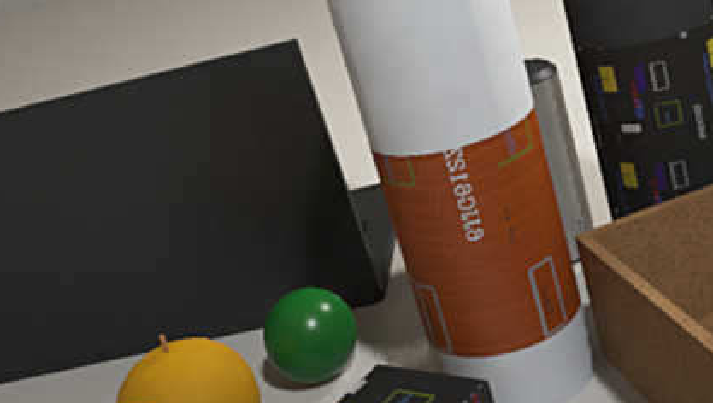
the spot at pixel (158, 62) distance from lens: 1823 millimeters.
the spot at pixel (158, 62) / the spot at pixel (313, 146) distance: 1212 millimeters.
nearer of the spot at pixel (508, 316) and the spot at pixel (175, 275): The spot at pixel (508, 316).
